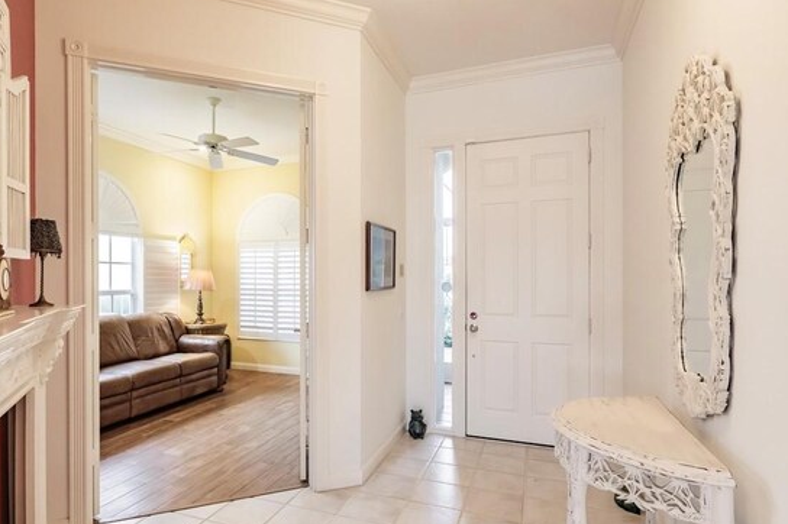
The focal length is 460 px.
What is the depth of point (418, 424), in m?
3.70
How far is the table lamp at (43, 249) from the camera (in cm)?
193.0
